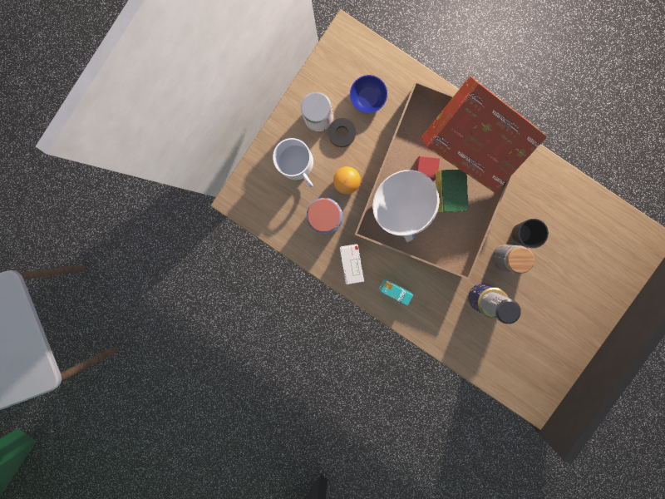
The camera depth at the spot at (350, 309) is 7.2 ft.
The camera depth at the sponge seen at (452, 190) is 4.1 ft.
The camera depth at the bowl seen at (406, 203) is 4.3 ft.
The camera depth at the spot at (590, 378) is 4.2 ft.
The camera depth at the box seen at (396, 292) is 4.1 ft.
The camera depth at the spot at (381, 487) is 7.2 ft.
Looking through the camera, the spot at (127, 390) is about 7.3 ft away.
